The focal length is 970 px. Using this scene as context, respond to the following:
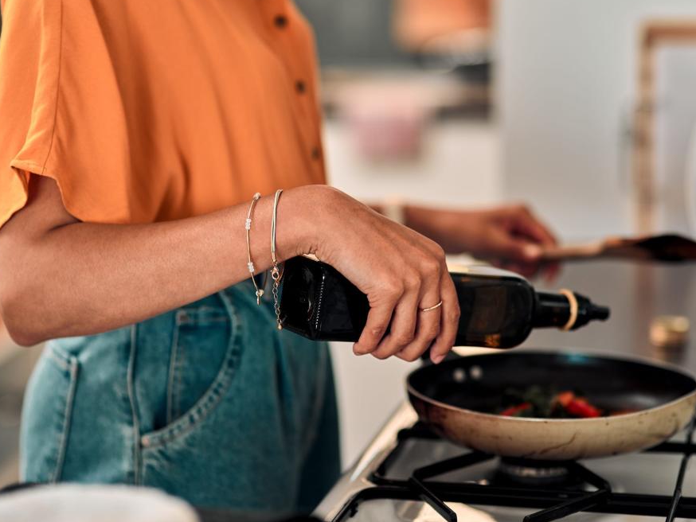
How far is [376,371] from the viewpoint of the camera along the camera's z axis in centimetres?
307

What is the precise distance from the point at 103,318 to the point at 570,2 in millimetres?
2516

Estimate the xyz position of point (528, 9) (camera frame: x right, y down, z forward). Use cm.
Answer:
(57, -79, 306)

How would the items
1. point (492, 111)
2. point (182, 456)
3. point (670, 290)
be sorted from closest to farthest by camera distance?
point (182, 456) → point (670, 290) → point (492, 111)

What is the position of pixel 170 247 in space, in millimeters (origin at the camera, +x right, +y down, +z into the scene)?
(-150, -11, 821)

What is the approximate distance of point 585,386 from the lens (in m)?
1.02

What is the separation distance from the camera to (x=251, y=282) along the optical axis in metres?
1.06

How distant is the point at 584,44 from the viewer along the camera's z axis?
3041mm

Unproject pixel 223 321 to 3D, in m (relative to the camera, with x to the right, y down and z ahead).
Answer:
(-0.13, 0.06, 1.03)

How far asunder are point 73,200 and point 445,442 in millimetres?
429

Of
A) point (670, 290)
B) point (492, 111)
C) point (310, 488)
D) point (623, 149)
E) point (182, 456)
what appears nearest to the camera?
point (182, 456)

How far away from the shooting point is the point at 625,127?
9.91 feet

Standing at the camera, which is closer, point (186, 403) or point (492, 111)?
point (186, 403)

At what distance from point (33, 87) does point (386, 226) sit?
0.35m

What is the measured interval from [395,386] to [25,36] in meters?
2.33

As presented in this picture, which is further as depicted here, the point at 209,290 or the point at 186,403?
the point at 186,403

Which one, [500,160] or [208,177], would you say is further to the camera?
[500,160]

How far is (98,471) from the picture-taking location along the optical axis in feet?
3.34

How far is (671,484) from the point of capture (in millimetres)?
851

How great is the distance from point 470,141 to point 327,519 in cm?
326

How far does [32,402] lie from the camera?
1.06m

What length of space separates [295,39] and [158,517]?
0.87 meters

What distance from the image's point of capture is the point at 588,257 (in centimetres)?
126
